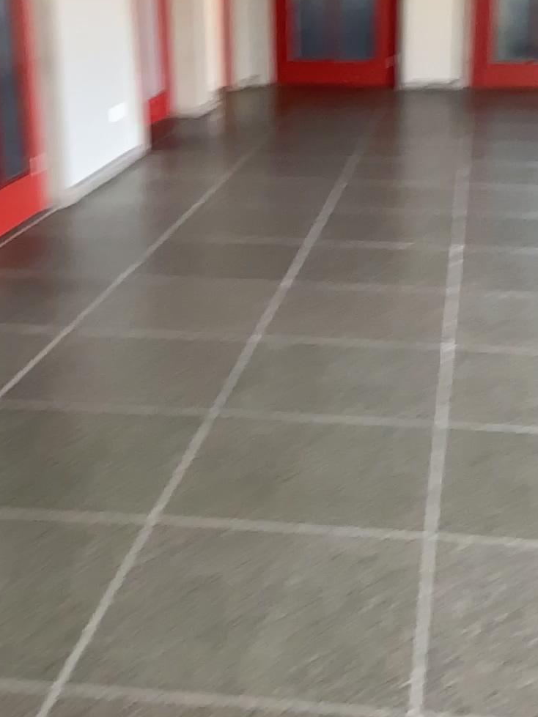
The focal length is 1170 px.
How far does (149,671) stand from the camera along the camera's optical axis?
2393mm

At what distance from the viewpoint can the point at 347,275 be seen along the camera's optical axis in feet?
15.9

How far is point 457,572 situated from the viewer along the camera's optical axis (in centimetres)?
272

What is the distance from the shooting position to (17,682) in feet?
7.77

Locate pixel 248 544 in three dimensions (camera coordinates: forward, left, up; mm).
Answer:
(2852, 48, -446)

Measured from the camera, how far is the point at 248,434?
3.46 m

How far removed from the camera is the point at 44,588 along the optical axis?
106 inches

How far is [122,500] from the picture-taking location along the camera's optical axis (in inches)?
121

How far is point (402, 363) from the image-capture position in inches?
156

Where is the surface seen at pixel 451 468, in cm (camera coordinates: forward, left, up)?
(323, -50, -30)

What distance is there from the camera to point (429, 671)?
2.37 metres

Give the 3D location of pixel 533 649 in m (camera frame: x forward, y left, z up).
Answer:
(2.43, -0.55, -0.60)
